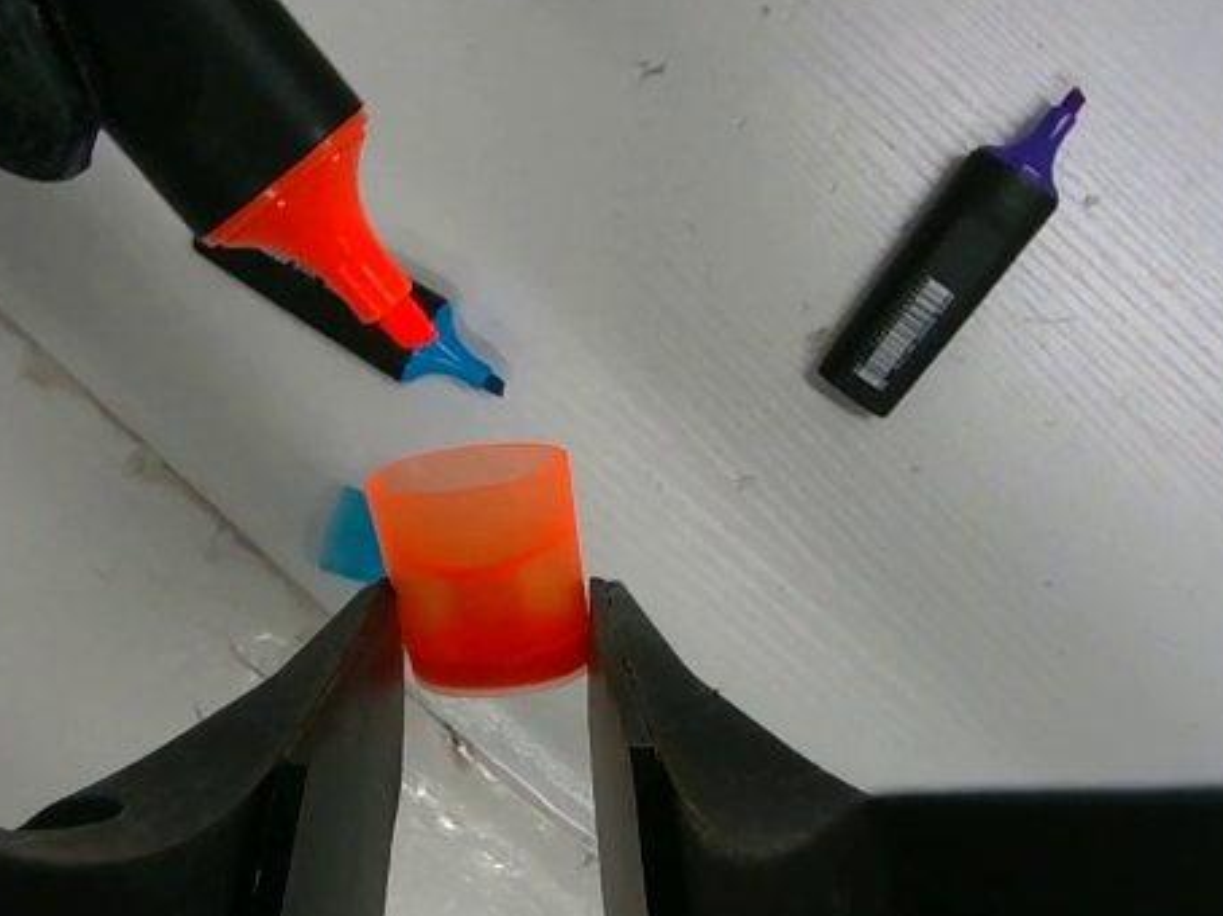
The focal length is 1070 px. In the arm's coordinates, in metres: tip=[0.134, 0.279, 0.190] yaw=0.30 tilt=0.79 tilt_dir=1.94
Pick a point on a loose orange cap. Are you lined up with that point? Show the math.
Loose orange cap: pixel (478, 564)
Where the gripper would land, going straight down: (498, 606)
Offset right in the picture: about -0.001 m
Offset up in the picture: about 0.009 m
Picture right, in the arm's axes = (cos(yaw), sin(yaw)) = (cos(0.30), sin(0.30)) = (0.955, 0.296)
Picture up, in the arm's axes = (-sin(yaw), cos(yaw)) = (-0.296, 0.955)
Move = offset right * picture right + offset up * picture up = -0.001 * (0.955, 0.296) + 0.009 * (-0.296, 0.955) = (-0.004, 0.008) m
Target = tip + move = (0.134, 0.279) + (-0.004, 0.008) = (0.130, 0.287) m
Distance to move = sqrt((-0.004)^2 + 0.008^2) = 0.009 m
Lined up (within 0.02 m)? 0.009 < 0.02, so yes
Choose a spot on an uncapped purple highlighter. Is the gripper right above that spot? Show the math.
Uncapped purple highlighter: pixel (949, 273)
Where the gripper would land, going straight down: (498, 606)
Offset right in the picture: about 0.106 m
Offset up in the picture: about 0.059 m
Picture right, in the arm's axes = (cos(yaw), sin(yaw)) = (cos(0.30), sin(0.30)) = (0.955, 0.296)
Picture up, in the arm's axes = (-sin(yaw), cos(yaw)) = (-0.296, 0.955)
Move = offset right * picture right + offset up * picture up = 0.106 * (0.955, 0.296) + 0.059 * (-0.296, 0.955) = (0.084, 0.088) m
Target = tip + move = (0.134, 0.279) + (0.084, 0.088) = (0.218, 0.367) m
Distance to move = sqrt(0.084^2 + 0.088^2) = 0.122 m
Lined up (within 0.02 m)? 0.122 >= 0.02, so no
